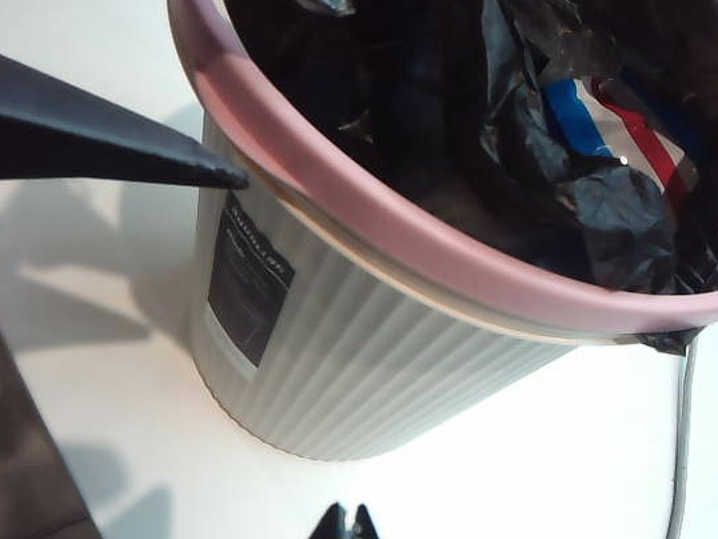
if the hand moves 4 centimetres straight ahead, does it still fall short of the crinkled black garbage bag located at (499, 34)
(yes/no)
Yes
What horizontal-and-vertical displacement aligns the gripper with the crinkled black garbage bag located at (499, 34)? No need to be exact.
3 centimetres right, 5 centimetres up
